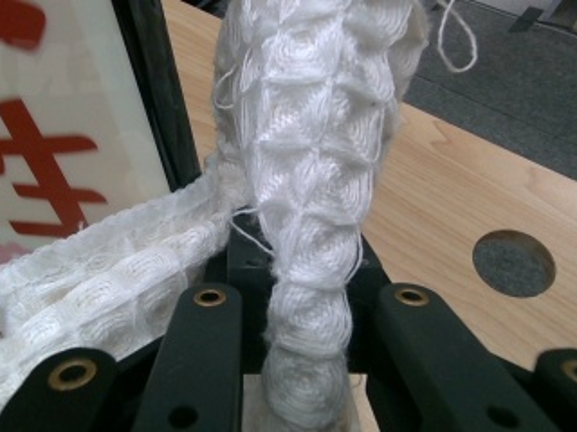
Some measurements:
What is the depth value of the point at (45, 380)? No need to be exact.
2 inches
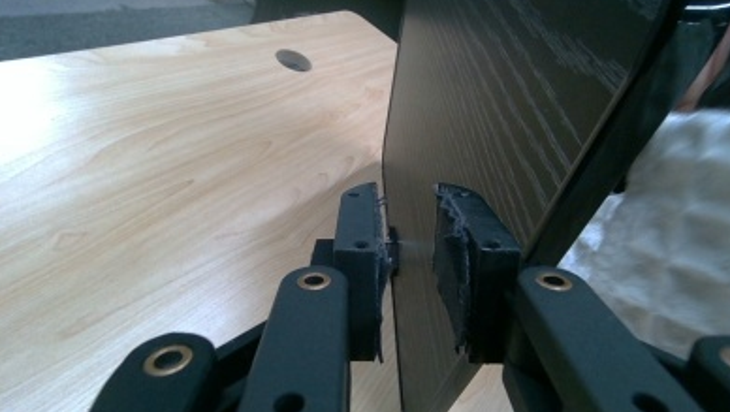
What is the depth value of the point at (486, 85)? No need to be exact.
6 inches
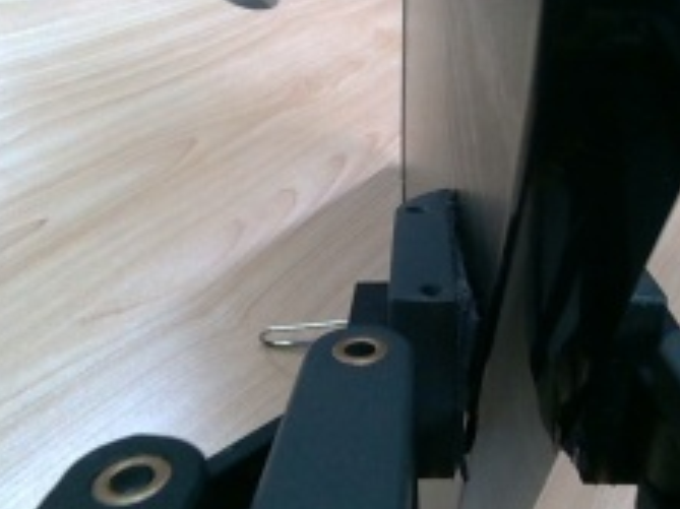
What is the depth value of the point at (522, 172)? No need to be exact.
2 inches
